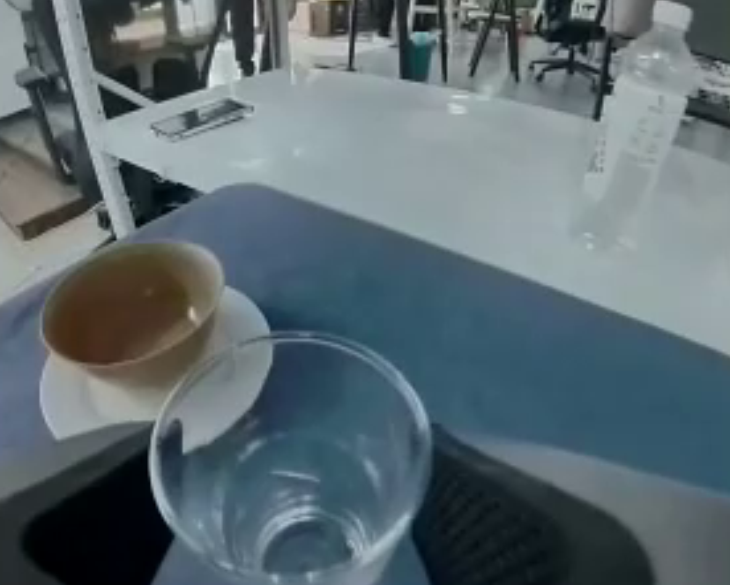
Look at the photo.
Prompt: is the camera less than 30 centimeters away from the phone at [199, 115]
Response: No

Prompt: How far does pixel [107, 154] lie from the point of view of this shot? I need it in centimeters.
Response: The depth is 64.0 centimeters.

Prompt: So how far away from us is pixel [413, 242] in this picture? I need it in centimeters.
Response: The depth is 36.1 centimeters.

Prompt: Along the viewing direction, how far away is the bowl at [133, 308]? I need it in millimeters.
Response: Its depth is about 259 millimeters.

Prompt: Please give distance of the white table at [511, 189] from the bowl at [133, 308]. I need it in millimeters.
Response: Looks like 417 millimeters.

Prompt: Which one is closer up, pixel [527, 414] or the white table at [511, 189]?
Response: Pixel [527, 414] is in front.

